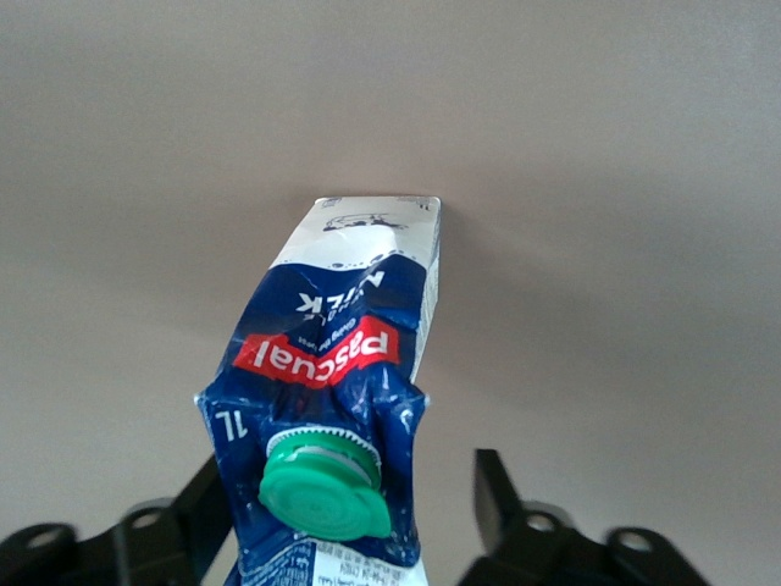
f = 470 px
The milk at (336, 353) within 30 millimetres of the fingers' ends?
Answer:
No
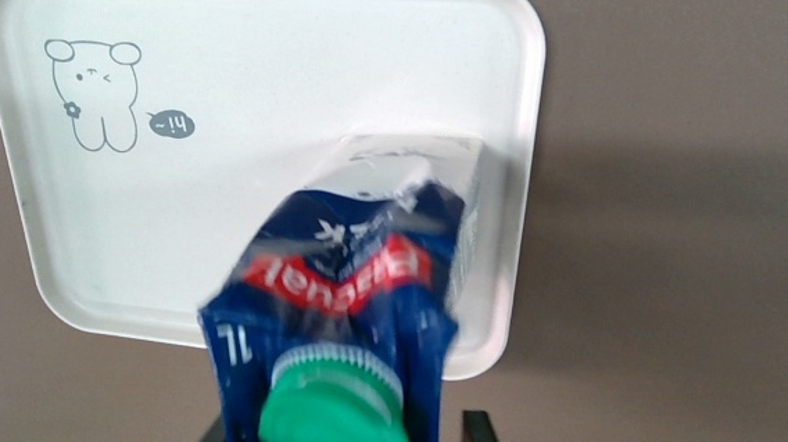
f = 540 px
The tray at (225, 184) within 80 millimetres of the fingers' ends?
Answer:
No
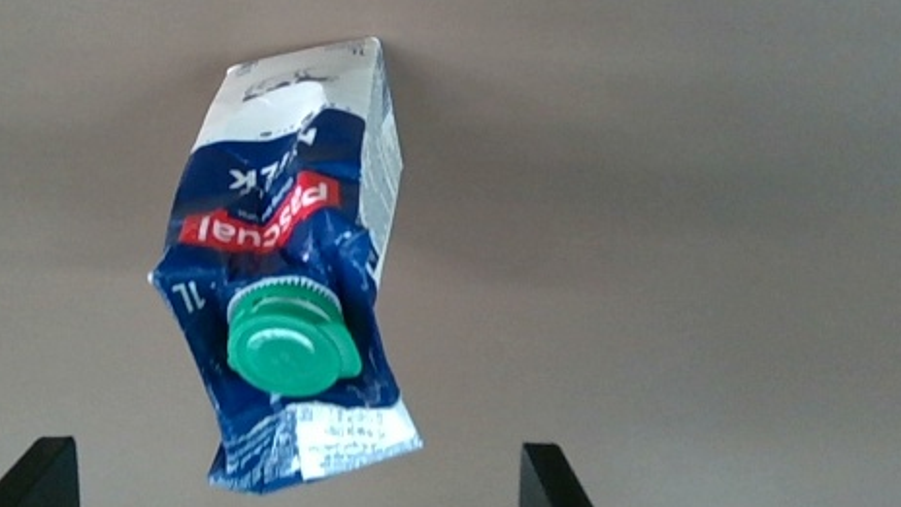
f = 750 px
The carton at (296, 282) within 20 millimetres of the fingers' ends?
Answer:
No
